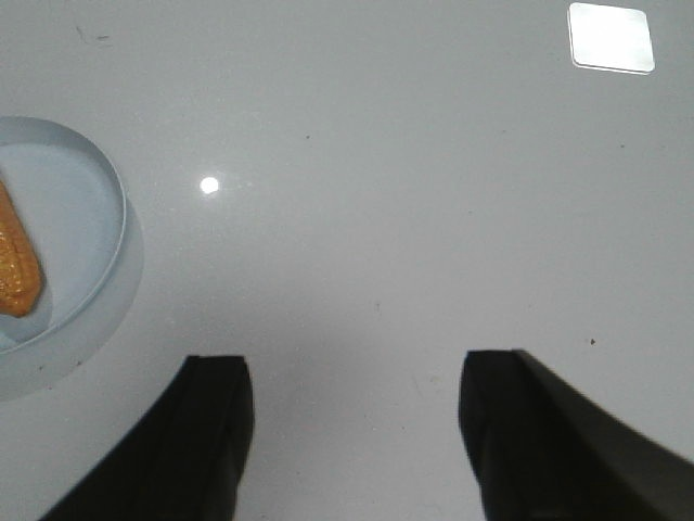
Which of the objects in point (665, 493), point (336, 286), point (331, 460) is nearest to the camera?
point (665, 493)

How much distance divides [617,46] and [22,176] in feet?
1.688

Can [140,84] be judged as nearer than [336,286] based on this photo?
No

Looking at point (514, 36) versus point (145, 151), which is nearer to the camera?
point (145, 151)

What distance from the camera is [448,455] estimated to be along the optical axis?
33.8 cm

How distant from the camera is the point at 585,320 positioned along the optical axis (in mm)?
380

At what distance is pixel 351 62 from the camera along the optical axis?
465mm

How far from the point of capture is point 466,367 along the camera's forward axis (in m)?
0.107

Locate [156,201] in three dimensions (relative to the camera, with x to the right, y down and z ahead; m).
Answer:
(-0.139, -0.035, 0.399)

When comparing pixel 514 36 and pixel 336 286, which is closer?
pixel 336 286

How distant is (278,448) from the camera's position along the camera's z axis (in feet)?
1.096

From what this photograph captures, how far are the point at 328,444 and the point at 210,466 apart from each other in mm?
274

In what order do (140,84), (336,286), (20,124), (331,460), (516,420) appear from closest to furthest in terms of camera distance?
(516,420) → (331,460) → (336,286) → (20,124) → (140,84)

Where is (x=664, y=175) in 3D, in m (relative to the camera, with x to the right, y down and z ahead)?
(0.259, -0.059, 0.436)

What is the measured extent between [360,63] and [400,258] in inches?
7.31

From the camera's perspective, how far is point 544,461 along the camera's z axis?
0.083 metres

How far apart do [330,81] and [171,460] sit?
413 millimetres

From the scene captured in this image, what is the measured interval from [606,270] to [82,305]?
1.213 ft

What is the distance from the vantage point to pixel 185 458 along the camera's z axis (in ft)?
0.263

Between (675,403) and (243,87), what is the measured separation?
396 mm

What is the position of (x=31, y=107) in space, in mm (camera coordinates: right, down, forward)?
(-246, -111, 426)

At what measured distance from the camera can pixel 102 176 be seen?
404 mm

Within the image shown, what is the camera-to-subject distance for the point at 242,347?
1.175 ft
